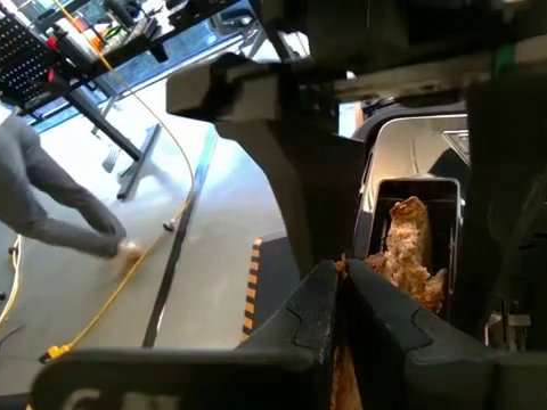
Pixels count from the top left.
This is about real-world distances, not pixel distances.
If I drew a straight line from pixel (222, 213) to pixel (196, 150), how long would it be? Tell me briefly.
Straight line: 0.71 meters.
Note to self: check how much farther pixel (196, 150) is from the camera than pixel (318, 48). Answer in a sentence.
That's about 2.37 meters.
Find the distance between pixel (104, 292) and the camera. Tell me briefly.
Maybe 2.04 meters.
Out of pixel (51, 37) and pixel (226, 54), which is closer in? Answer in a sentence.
Pixel (226, 54) is closer.
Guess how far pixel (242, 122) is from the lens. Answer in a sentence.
I'd say 0.12 meters.
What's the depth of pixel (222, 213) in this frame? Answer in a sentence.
Its depth is about 1.94 meters.
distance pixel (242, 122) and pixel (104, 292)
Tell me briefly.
Somewhere around 2.17 meters.
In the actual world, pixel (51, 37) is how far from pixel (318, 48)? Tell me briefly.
About 2.11 meters.
